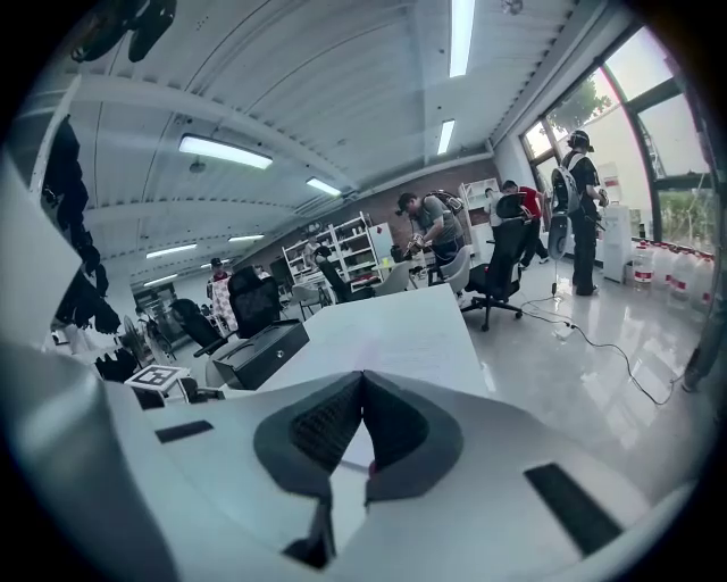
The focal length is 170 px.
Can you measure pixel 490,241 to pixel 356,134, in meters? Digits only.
2.53
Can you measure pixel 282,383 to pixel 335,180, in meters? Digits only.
4.26
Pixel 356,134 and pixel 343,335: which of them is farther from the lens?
pixel 356,134
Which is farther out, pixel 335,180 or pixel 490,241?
pixel 335,180
